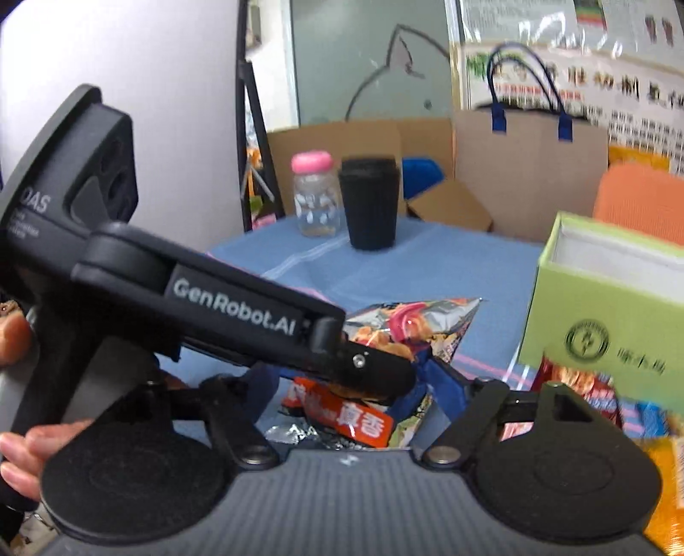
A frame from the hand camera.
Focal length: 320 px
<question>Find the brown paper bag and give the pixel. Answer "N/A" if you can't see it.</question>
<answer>(530,171)</answer>
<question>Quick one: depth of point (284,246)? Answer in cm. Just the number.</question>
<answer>49</answer>
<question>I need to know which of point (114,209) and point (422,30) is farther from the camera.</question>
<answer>point (422,30)</answer>
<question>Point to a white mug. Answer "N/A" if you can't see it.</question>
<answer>N/A</answer>
